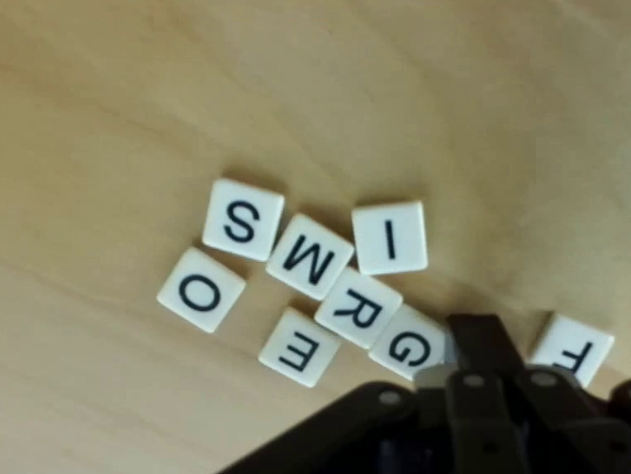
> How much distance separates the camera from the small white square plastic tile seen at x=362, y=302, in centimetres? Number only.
17.1
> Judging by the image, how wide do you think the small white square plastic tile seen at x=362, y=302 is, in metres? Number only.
0.019
